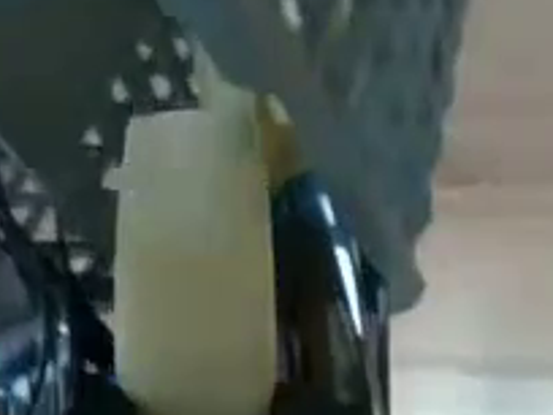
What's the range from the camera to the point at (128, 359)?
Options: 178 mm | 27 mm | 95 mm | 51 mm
95 mm
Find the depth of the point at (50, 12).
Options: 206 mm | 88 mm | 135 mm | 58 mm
135 mm
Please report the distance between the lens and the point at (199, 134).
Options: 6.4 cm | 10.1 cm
10.1 cm
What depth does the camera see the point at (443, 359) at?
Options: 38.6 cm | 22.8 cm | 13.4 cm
38.6 cm
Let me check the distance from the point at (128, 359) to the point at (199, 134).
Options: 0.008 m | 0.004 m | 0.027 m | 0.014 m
0.027 m
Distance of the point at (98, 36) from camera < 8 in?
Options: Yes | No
Yes
